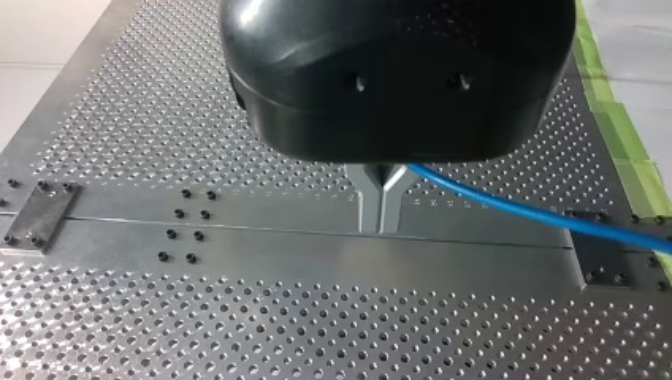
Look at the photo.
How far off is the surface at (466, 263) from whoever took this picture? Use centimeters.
52.0
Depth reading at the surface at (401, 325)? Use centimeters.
47.4
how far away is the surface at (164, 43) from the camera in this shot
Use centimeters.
78.0
